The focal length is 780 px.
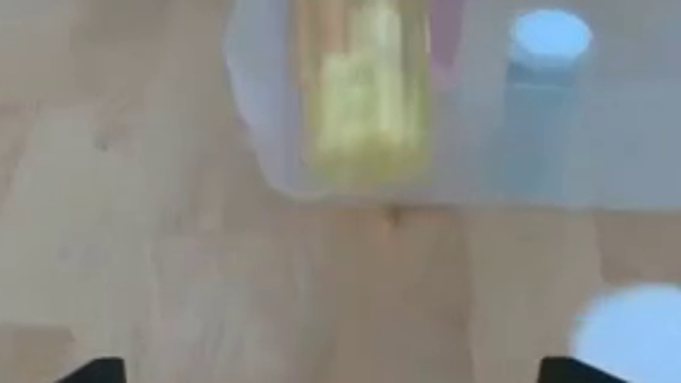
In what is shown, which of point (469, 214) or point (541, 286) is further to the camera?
point (469, 214)

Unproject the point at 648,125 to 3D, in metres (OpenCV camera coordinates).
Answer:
(0.100, -0.021, 0.266)

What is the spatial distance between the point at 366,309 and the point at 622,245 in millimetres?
98

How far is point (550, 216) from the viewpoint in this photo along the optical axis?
0.30m

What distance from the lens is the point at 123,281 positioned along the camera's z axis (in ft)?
0.92

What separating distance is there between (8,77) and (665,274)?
0.29 metres

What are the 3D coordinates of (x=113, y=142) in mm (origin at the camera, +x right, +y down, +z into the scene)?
(-98, -21, 328)

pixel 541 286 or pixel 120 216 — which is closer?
pixel 541 286

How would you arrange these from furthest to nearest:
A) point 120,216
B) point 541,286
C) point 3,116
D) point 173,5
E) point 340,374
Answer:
point 173,5 → point 3,116 → point 120,216 → point 541,286 → point 340,374

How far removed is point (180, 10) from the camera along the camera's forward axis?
1.275 feet

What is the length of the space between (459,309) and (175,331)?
0.329 feet

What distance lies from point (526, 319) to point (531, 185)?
1.99 inches

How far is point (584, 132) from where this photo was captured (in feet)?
0.88

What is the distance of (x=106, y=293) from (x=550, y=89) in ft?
0.55

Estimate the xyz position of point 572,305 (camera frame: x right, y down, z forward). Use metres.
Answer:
(0.080, 0.040, 0.276)

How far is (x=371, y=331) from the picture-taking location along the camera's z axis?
0.27 metres

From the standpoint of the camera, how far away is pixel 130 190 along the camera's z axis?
31.0 centimetres

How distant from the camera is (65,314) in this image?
0.27 metres

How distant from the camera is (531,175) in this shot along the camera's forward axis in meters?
0.29

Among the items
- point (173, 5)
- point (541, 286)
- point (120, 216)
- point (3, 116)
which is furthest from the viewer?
point (173, 5)

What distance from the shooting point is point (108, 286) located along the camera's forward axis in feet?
0.92

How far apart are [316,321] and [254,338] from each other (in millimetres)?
23

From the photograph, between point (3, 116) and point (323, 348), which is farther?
point (3, 116)
